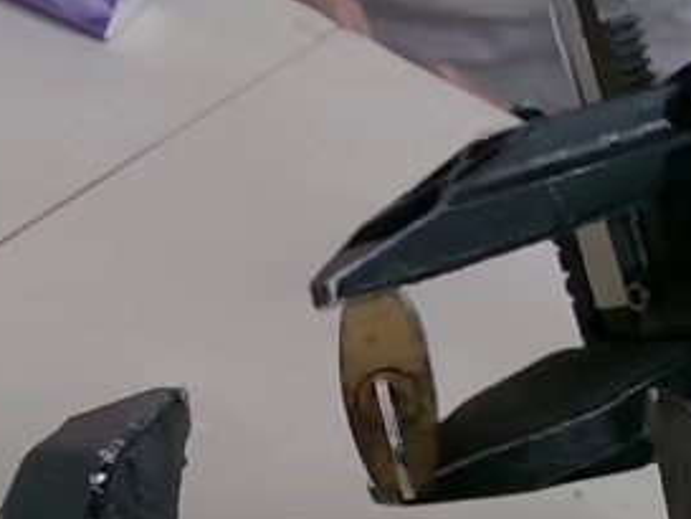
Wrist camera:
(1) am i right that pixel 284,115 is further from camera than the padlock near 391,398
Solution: yes
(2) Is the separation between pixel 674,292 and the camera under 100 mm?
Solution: no
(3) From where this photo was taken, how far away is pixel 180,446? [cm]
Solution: It's about 9.8 cm away.
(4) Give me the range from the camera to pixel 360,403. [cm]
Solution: Around 12.1 cm.
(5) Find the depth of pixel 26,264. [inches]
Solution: About 14.0 in from the camera.
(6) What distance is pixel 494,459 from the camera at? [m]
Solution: It's about 0.127 m away.
